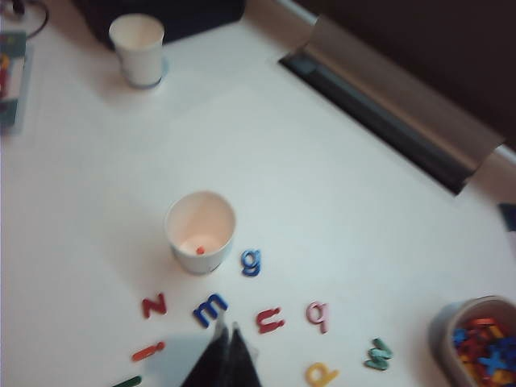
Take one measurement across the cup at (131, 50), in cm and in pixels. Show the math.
Actual span ≈ 6.0 cm
Opposite edges: (115, 50), (161, 50)
Span in the image = 161 - 115 = 46 px
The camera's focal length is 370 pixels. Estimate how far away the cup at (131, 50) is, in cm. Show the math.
Distance from the camera = focal length · actual span / span in the image = 370 · 6.0 / 46 = 48.3 cm
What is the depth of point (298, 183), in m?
0.517
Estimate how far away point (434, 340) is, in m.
0.427
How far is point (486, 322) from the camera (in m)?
0.423
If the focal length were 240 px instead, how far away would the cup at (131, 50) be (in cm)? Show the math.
Distance from the camera = focal length · actual span / span in the image = 240 · 6.0 / 46 = 31.3 cm
